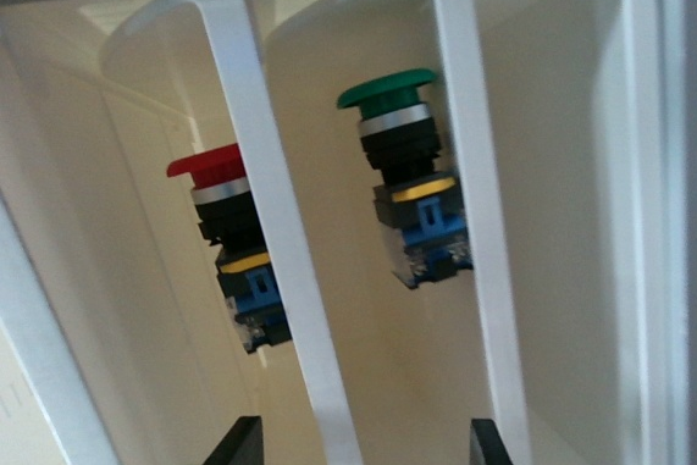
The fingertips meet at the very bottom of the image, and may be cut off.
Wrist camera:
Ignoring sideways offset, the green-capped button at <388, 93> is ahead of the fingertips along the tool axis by 1.2 centimetres.
